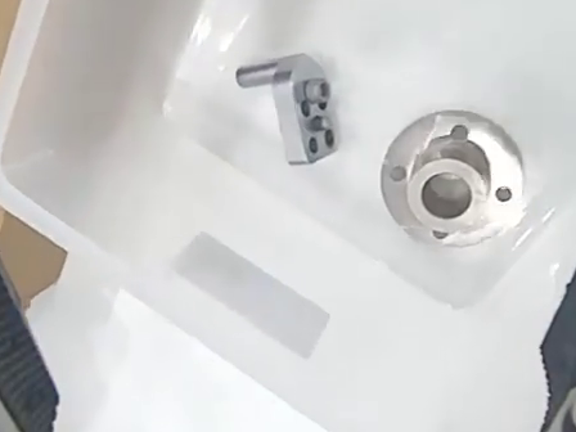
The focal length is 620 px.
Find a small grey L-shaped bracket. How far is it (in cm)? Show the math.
Location: (306, 113)
Endpoints: (270, 60), (330, 154)
Size in pixels = √((330 - 270)² + (154 - 60)²) = 112 px
True size ≈ 4.6 cm
Distance from the camera = focal length · true size / size in pixels = 620 · 4.6 / 112 = 25.5 cm
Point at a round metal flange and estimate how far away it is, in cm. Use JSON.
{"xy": [453, 178], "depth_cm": 23.7}
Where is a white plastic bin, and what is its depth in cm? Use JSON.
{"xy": [50, 50], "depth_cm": 21.2}
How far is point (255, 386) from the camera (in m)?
0.333
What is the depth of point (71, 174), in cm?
22.0
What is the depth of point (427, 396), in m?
0.226
